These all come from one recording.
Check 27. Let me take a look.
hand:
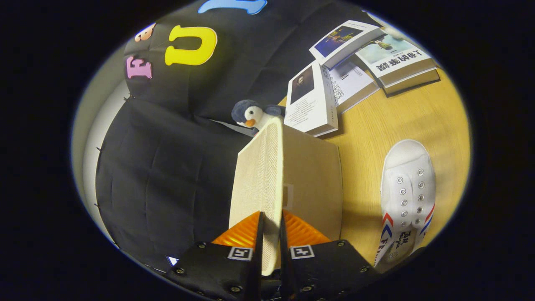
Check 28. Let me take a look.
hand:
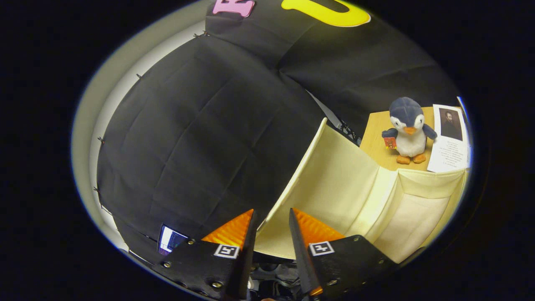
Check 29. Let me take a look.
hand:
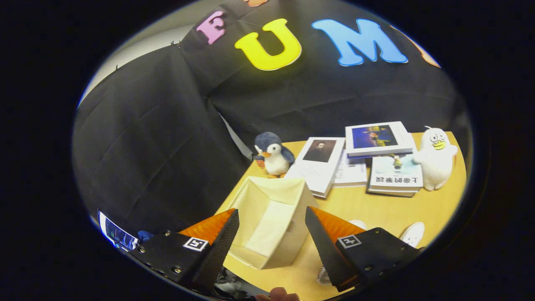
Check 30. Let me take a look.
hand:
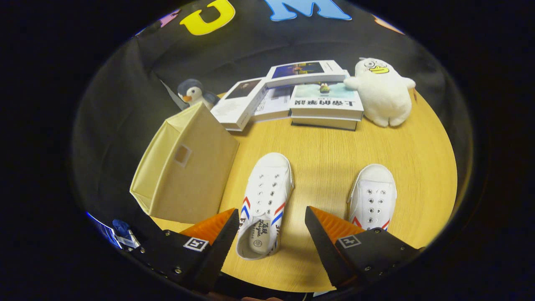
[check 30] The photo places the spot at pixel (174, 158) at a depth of nineteen centimetres.
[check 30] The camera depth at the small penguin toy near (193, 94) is thirty-eight centimetres.
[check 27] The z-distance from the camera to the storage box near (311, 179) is twenty centimetres.
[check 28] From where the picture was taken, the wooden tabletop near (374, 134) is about forty-eight centimetres away.
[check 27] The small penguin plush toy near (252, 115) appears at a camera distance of forty centimetres.
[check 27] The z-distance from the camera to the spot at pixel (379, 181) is eighteen centimetres.
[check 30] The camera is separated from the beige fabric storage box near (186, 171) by twenty-two centimetres.
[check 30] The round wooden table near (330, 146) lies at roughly twenty-nine centimetres from the camera.
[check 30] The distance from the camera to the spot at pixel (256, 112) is forty centimetres.
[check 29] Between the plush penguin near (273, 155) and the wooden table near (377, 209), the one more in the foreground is the wooden table.
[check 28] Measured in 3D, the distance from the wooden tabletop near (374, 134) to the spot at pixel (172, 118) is ninety-eight centimetres.
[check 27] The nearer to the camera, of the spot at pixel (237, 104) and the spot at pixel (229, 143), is the spot at pixel (237, 104).
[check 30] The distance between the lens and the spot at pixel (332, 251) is six centimetres.
